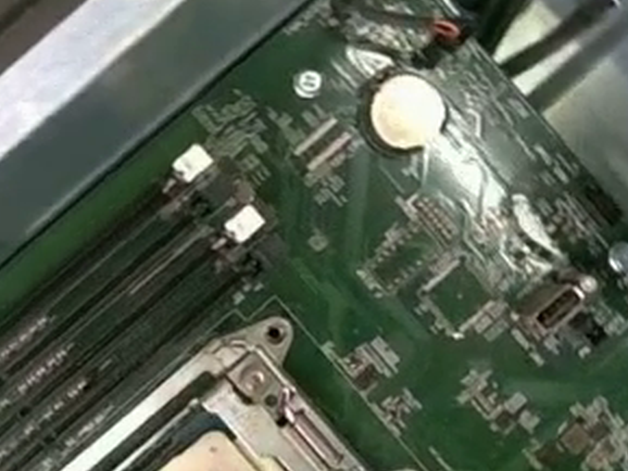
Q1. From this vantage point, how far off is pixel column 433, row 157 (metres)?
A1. roughly 0.247 metres

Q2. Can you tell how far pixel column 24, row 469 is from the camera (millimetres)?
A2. roughly 225 millimetres

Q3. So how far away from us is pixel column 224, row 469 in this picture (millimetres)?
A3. roughly 228 millimetres

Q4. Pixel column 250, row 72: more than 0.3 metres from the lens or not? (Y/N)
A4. N

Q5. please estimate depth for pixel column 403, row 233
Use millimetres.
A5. roughly 246 millimetres

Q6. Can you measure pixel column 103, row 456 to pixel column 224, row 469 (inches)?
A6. roughly 1.3 inches

